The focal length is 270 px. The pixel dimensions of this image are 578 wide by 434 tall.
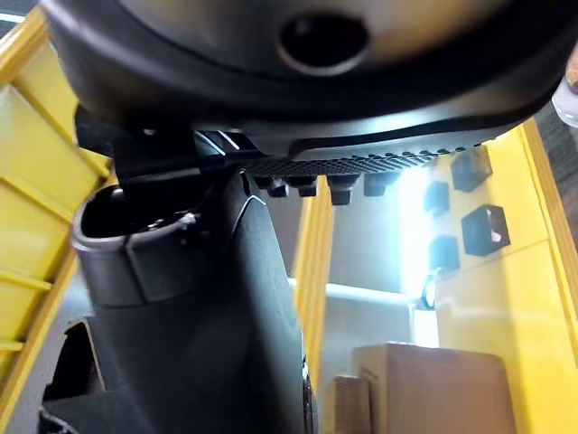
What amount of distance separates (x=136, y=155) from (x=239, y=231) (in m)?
0.028

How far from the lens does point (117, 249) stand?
0.146 ft

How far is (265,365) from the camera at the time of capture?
0.218ft

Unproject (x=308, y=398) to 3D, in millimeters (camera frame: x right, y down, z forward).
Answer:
(5, 69, 106)

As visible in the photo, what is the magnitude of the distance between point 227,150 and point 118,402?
9.0 cm

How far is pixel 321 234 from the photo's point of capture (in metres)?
0.532

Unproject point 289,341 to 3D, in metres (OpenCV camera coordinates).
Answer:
(-0.001, 0.037, 0.083)

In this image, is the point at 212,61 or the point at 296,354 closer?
the point at 212,61

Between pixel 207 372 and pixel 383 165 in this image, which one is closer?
pixel 207 372

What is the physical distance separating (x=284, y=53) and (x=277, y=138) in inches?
0.67

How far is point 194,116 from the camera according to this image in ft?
0.177

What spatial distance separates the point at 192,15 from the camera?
0.133 feet

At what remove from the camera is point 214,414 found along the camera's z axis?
5.9 centimetres

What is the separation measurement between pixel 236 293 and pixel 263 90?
4.0 cm

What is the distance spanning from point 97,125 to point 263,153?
38 millimetres

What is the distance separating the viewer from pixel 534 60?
4.5 centimetres

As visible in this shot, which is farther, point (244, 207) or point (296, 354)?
point (296, 354)

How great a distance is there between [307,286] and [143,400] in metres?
0.438

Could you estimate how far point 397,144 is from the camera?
0.064 metres

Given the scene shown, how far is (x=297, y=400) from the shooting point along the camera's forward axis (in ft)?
0.278

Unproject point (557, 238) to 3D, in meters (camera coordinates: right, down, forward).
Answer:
(0.561, 0.037, 0.575)
